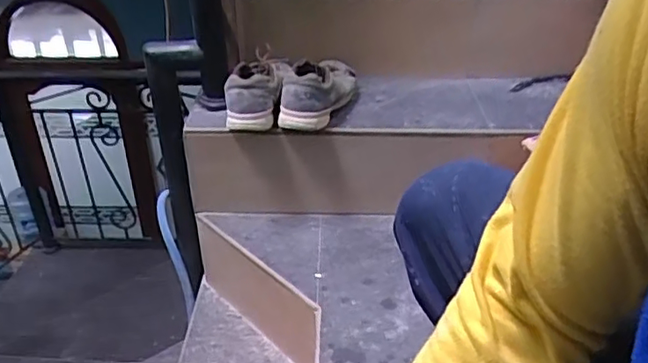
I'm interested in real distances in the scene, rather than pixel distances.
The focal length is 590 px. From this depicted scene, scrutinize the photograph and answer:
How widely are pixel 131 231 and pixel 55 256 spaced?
12.74 inches

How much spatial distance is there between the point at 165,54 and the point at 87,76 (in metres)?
1.197

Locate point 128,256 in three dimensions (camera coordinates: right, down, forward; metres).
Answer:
(-0.845, 0.323, 2.526)

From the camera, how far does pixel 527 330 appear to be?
40.2cm

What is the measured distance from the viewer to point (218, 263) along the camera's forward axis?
1260mm

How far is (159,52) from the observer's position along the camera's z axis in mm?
1175

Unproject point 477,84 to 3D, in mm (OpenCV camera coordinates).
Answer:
(344, -217, 1321)

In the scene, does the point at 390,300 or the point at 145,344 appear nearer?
the point at 390,300

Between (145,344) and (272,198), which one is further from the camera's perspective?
(145,344)

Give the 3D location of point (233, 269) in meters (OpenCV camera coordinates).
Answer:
(-0.190, 0.185, 1.237)

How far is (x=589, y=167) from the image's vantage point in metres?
0.310

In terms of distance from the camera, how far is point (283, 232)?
3.881ft

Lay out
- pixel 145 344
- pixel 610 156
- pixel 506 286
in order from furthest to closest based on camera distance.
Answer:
pixel 145 344, pixel 506 286, pixel 610 156

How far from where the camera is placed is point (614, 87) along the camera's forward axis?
268mm

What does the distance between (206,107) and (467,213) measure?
78.0 centimetres

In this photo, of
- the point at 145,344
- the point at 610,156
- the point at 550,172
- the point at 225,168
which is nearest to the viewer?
the point at 610,156

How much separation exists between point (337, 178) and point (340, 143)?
0.236 feet

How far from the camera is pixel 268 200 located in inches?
46.81

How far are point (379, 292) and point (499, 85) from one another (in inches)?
22.56

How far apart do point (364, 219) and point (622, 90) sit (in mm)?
955

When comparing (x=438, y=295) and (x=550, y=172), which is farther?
(x=438, y=295)

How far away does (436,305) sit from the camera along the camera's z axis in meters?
0.543

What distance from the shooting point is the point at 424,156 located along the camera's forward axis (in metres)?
1.165
